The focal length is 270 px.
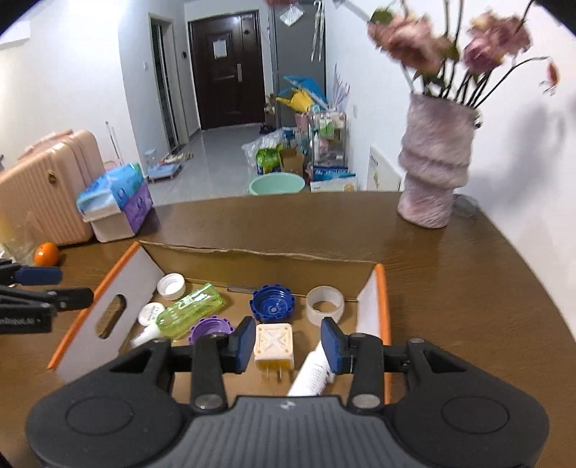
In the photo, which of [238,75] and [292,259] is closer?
[292,259]

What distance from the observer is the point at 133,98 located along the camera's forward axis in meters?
2.04

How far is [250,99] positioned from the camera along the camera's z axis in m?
3.97

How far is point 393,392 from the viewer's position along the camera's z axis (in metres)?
0.23

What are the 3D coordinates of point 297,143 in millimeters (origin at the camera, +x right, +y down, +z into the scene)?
(73, -1157, 2483)

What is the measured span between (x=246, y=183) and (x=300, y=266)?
233.5 centimetres

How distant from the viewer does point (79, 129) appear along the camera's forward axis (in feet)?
6.40

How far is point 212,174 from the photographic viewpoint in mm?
2719

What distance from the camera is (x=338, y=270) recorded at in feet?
1.01

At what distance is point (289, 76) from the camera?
2327mm

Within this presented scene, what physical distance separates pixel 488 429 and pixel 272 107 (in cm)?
429.0

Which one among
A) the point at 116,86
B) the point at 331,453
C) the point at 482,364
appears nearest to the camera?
the point at 331,453

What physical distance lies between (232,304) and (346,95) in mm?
1909

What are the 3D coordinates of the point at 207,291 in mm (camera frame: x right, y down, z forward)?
(-104, 40, 325)

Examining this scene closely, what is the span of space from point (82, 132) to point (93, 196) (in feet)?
0.61

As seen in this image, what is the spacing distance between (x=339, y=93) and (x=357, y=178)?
83.8 centimetres

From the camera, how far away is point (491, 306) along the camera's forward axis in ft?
1.02

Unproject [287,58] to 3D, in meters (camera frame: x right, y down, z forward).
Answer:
(-0.028, -2.085, 2.201)

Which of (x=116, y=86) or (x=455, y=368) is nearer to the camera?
(x=455, y=368)

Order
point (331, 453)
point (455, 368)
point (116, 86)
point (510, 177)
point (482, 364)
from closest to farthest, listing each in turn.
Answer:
point (331, 453) → point (455, 368) → point (482, 364) → point (510, 177) → point (116, 86)

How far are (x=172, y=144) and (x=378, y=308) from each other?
12.961 feet

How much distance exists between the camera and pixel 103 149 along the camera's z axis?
7.114 feet

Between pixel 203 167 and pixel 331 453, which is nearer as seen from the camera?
pixel 331 453
